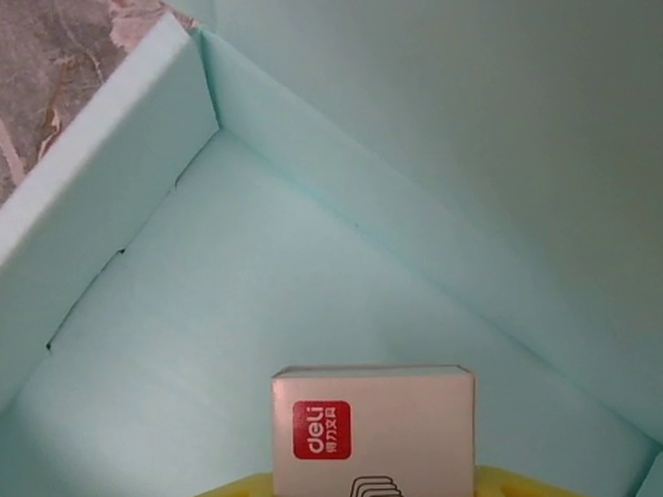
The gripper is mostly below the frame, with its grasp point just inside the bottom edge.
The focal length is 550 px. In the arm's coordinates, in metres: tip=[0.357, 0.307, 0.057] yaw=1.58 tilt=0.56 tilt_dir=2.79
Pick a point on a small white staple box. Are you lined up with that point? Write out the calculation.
Small white staple box: at (370, 485)
Going straight down, the gripper lands at: (375, 496)
Gap right in the picture ≈ -0.004 m
Gap up in the picture ≈ 0.006 m
Picture right, in the arm's axes = (cos(yaw), sin(yaw)) = (cos(1.58), sin(1.58)) = (-0.009, 1.000)
Picture up, in the arm's axes = (-sin(yaw), cos(yaw)) = (-1.000, -0.009)
Move = gap right × picture right + gap up × picture up = -0.004 × (-0.009, 1.000) + 0.006 × (-1.000, -0.009) = (-0.006, -0.004) m
New position = tip + move = (0.357, 0.307) + (-0.006, -0.004) = (0.351, 0.303) m
Distance to move = √((-0.006)² + (-0.004)²) = 0.007 m
Lined up (within 0.02 m)? 0.007 < 0.02, so yes
